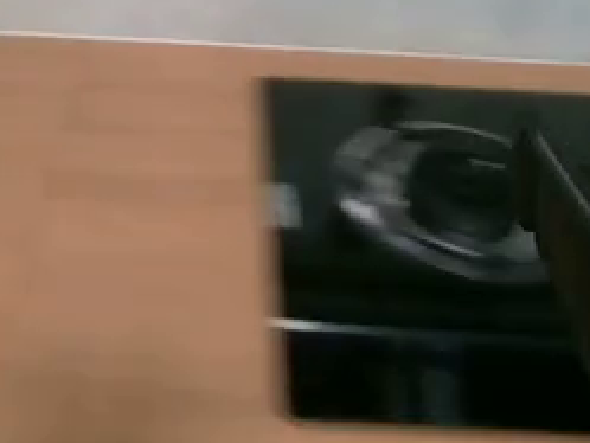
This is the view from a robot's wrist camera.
| 3D dist the stove near <479, 278> to point <171, 131> | 31cm |
| the stove near <479, 278> distance to camera | 63cm |
| point <558, 91> behind point <171, 131> (depth) | 15cm |
| measured depth of point <252, 356> | 54cm |
